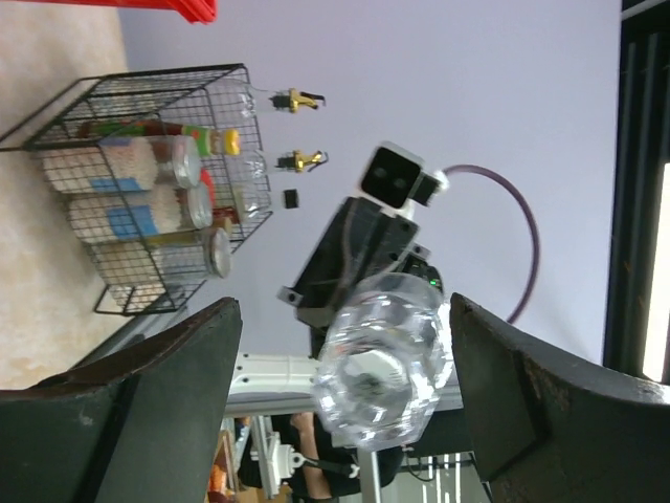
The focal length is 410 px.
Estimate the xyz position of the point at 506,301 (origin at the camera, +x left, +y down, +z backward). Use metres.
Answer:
(-0.363, 0.107, -0.892)

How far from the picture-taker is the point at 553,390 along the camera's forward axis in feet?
0.238

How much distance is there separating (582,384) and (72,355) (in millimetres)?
593

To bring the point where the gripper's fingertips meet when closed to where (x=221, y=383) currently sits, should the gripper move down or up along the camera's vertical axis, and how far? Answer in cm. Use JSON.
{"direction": "down", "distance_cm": 2.1}

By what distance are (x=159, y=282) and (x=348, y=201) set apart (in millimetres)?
357

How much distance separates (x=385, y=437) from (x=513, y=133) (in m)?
0.783

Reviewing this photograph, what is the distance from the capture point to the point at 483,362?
109mm

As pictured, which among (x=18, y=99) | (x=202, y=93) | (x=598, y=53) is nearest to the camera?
(x=18, y=99)

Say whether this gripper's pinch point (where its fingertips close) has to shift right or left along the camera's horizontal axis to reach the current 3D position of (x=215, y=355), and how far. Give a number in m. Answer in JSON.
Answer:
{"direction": "left", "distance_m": 0.037}

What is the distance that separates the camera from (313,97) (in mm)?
579

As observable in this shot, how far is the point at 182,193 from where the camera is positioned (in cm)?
48.6

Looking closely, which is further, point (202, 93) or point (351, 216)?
point (202, 93)

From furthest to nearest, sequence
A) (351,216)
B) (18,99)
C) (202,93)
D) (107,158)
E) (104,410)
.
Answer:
(202,93) > (18,99) > (107,158) > (351,216) > (104,410)

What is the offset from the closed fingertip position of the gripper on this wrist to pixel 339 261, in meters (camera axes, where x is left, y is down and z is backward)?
(0.001, -0.013, -0.140)

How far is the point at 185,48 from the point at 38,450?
2.859ft

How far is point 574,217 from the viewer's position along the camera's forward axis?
0.845 m

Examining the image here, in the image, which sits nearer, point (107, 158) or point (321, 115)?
point (107, 158)

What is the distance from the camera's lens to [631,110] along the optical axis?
7.523ft

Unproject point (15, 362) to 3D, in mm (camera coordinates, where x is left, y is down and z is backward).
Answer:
(340, 115, -423)

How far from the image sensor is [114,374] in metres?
0.077

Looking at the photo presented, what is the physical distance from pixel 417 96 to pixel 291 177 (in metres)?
0.293

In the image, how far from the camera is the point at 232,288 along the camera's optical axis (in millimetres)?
892

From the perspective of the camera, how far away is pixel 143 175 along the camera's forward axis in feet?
1.475

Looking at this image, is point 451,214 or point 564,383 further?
point 451,214

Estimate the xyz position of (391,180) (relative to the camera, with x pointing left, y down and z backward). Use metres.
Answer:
(-0.040, -0.057, -0.327)

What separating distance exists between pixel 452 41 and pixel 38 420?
86.6 cm

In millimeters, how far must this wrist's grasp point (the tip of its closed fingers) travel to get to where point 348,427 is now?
56
